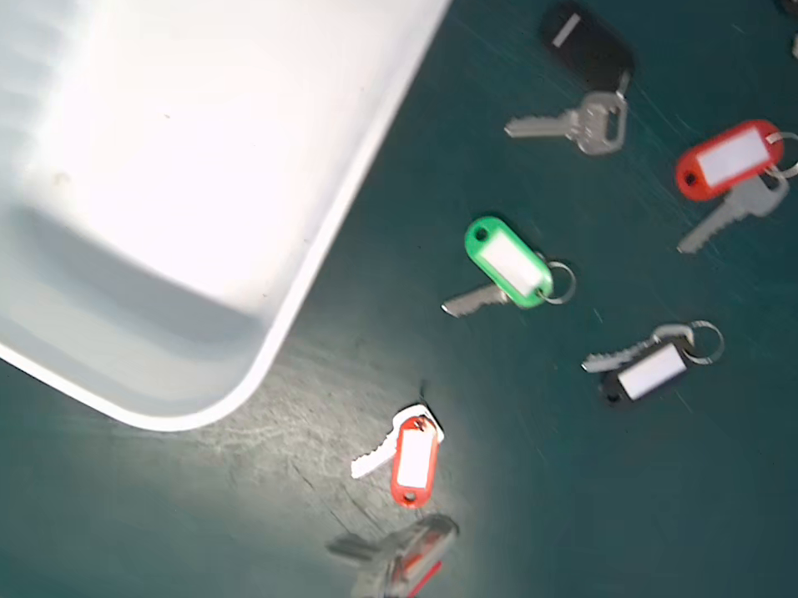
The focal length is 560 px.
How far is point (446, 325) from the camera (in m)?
0.28
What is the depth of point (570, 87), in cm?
26.0
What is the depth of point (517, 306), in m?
0.28
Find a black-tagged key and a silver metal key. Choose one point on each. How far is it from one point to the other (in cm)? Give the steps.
Black-tagged key: pixel (588, 48), depth ≈ 25.3 cm
Silver metal key: pixel (750, 201), depth ≈ 26.5 cm
Gap across the image ≈ 10.2 cm
Depth gap = 26.5 − 25.3 = 1.2 cm
Straight-line distance = √(gap across the image² + depth gap²) = √(10.2² + 1.2²) = 10.3 cm
